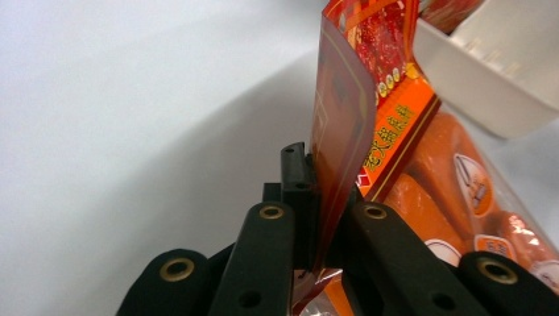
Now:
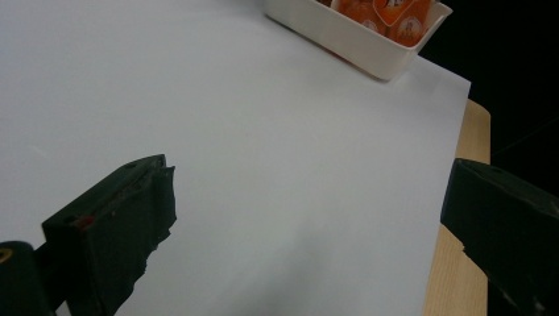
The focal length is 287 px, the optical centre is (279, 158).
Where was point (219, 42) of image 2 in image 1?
[286, 104]
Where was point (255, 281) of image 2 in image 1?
out of view
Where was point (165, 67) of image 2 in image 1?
[220, 186]
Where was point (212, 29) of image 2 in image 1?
[274, 75]
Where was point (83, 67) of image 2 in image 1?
[107, 217]
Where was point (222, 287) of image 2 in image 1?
out of view
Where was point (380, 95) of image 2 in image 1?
[503, 170]
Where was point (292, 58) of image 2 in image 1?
hidden
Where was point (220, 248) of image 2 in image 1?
out of view
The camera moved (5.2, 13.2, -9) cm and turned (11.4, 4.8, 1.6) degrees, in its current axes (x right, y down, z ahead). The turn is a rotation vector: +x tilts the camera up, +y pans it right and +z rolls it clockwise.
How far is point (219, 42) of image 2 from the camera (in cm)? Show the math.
In image 1: (286, 104)
Lens distortion: small
Corrected for the turn = (286, 104) rotated by (-11.4, -4.8, -1.6) degrees = (261, 162)
Parallax in y = 162 - 42 = 120 px
Pixels from centre = 162 - 158 = 4 px
Depth = (focal length * move down - pixels from centre * move ahead) / parallax = (287 * 13.2 - 4 * (-9)) / 120 = (3788.4 - (-36)) / 120 = 3824.4 / 120 = 31.9 cm
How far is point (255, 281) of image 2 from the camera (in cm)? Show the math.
In image 1: out of view, so can't triangulate
Depth by eye: about 14.6 cm
